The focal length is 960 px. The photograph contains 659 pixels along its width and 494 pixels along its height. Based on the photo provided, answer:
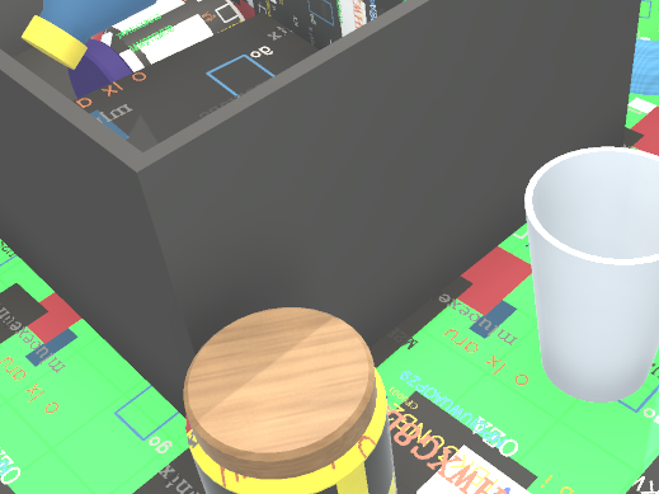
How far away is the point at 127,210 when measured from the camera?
0.35 m

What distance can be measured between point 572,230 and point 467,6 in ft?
0.37

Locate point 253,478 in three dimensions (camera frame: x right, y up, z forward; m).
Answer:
(-0.026, -0.080, 0.334)

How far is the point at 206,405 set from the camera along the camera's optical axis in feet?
1.11

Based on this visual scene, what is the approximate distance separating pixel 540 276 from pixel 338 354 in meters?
0.10

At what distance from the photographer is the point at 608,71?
1.679 ft

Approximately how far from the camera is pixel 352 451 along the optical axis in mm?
338

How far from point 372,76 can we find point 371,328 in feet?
0.46

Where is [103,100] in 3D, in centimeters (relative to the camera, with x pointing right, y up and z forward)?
(-11.6, 7.5, 49.6)

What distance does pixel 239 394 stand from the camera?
341mm

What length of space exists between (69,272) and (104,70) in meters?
0.13

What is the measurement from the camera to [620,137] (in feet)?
1.83

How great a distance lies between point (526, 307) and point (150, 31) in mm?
268

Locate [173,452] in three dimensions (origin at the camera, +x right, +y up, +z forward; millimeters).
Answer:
(-72, -95, 445)

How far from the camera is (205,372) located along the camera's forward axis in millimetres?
350

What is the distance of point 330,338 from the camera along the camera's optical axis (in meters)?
0.35

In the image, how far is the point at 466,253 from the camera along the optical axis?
499mm
